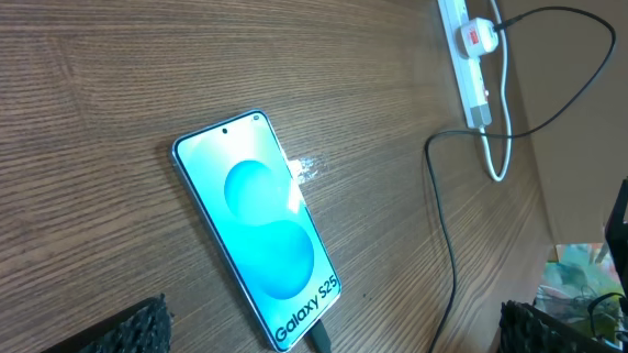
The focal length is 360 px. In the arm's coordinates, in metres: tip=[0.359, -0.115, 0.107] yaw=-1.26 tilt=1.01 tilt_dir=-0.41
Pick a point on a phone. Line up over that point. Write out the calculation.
Phone: at (230, 158)
Spot straight below the gripper: (157, 296)
Error right in the image ≈ 0.029 m
Error up in the image ≈ 0.079 m
Image right, in the arm's axes = (cos(yaw), sin(yaw)) = (cos(-1.26), sin(-1.26)) = (0.306, -0.952)
Image up, in the arm's axes = (-sin(yaw), cos(yaw)) = (0.952, 0.306)
Move = error right × image right + error up × image up = 0.029 × (0.306, -0.952) + 0.079 × (0.952, 0.306) = (0.084, -0.003) m
New position = tip + move = (0.359, -0.115) + (0.084, -0.003) = (0.443, -0.118) m
Distance to move = √(0.084² + (-0.003)²) = 0.084 m
Lined up before the move (within 0.02 m)? 0.084 ≥ 0.02, so no
